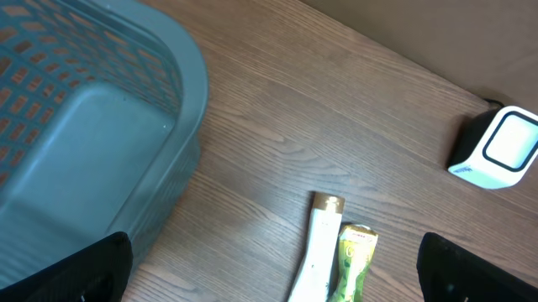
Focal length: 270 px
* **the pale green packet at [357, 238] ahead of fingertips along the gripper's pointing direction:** 24.7 centimetres
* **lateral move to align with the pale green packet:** 13.4 centimetres right
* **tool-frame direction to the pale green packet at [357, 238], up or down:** down
